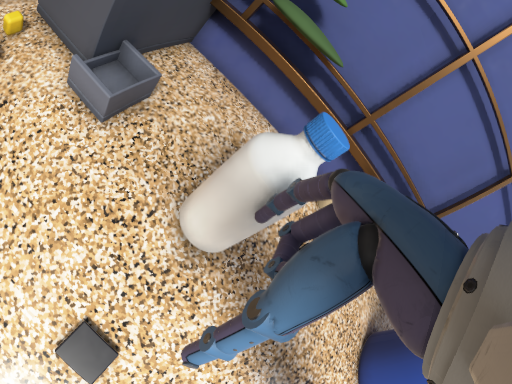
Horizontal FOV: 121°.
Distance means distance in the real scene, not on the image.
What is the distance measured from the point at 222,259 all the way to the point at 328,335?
27.6 cm

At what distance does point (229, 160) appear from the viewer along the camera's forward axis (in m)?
0.253

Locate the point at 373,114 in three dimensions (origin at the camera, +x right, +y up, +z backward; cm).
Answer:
(24.2, 16.0, -44.4)

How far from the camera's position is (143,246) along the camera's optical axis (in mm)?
266

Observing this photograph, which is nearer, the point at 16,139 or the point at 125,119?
the point at 16,139

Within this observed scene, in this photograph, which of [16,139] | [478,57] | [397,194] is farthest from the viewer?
[478,57]

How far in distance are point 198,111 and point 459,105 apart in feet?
1.840

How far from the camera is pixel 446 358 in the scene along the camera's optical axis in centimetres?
3.6

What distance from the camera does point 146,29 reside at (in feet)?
1.071

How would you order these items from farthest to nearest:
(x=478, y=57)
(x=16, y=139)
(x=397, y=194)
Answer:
(x=478, y=57), (x=16, y=139), (x=397, y=194)

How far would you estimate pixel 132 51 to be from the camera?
12.11 inches

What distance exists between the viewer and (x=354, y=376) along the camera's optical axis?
1.318 feet

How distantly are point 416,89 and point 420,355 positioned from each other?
1.594ft

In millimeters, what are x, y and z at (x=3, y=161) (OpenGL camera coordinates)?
(-294, 36, -171)

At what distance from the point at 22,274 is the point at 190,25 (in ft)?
1.763

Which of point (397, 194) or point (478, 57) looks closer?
point (397, 194)

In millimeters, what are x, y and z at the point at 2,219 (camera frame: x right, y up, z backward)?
(-269, -29, -156)

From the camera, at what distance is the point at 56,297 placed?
17.2 cm

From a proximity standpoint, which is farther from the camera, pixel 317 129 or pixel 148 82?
pixel 148 82

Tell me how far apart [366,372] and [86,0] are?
852mm

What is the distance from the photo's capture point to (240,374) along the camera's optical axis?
26.5 centimetres

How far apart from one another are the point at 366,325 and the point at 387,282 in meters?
0.593

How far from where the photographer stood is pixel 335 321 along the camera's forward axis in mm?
438
